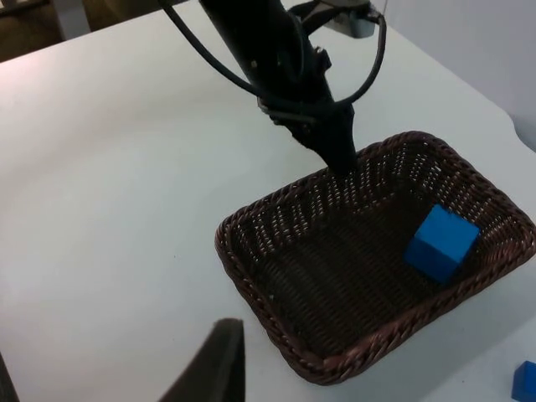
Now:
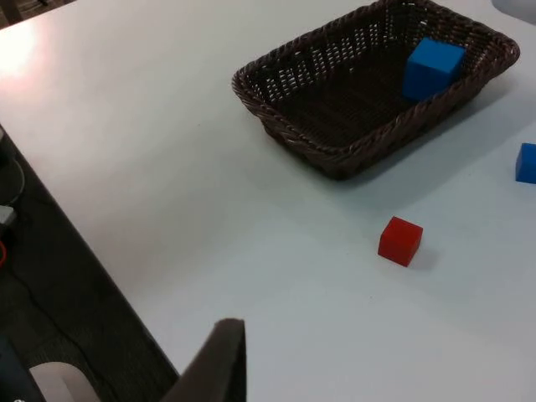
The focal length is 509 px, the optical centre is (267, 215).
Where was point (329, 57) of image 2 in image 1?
[329, 199]
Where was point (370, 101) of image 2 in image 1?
[367, 259]
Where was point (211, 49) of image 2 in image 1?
[200, 148]
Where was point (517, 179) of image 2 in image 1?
[512, 396]
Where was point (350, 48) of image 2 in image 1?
[353, 187]
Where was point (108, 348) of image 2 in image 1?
hidden
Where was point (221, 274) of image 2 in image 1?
out of view
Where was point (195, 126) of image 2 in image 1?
[170, 261]
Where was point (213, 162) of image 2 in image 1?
[184, 321]
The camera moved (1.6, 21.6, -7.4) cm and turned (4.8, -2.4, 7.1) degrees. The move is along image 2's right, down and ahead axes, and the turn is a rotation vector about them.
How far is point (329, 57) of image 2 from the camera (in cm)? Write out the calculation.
Match in image 1: (329, 199)
Lens distortion: small
With the camera's turn undone = (329, 199) rotated by (-4.8, 2.4, -7.1) degrees = (351, 233)
Parallax in y = 233 - 57 = 176 px
Pixels from centre = 233 - 215 = 18 px
Depth = (focal length * move down - pixels from centre * move ahead) / parallax = (509 * 21.6 - 18 * (-7.4)) / 176 = (10994.4 - (-133.2)) / 176 = 11127.6 / 176 = 63.2 cm
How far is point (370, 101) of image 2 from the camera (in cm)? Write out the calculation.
Match in image 1: (367, 259)
Lens distortion: small
With the camera's turn undone = (367, 259) rotated by (-4.8, 2.4, -7.1) degrees = (398, 289)
Parallax in y = 289 - 101 = 188 px
Pixels from centre = 289 - 215 = 74 px
Depth = (focal length * move down - pixels from centre * move ahead) / parallax = (509 * 21.6 - 74 * (-7.4)) / 188 = (10994.4 - (-547.6)) / 188 = 11542 / 188 = 61.4 cm
